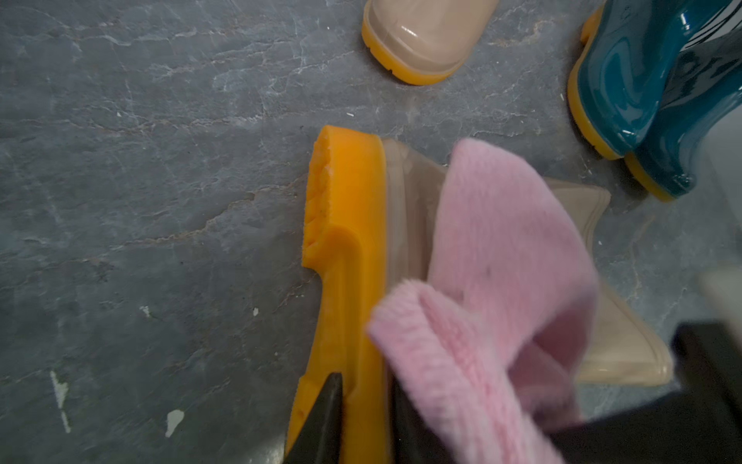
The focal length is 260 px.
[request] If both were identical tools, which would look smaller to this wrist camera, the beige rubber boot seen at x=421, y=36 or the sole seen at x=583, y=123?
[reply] the sole
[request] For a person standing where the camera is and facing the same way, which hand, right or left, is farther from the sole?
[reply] left
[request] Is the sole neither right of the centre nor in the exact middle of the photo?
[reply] no
